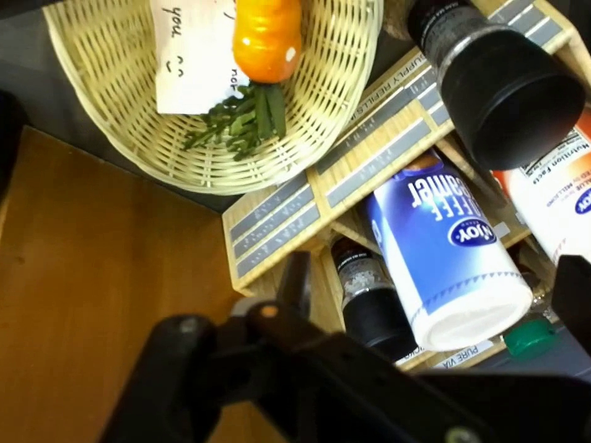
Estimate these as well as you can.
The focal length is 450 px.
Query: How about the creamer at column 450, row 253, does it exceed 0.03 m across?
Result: yep
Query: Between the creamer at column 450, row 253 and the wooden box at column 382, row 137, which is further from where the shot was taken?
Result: the wooden box
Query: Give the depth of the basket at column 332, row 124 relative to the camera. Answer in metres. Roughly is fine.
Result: approximately 0.31 m
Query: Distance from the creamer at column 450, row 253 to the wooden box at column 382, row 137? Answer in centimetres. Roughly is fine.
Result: approximately 10 cm
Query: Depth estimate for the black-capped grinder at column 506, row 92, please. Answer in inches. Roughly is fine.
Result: approximately 8 in
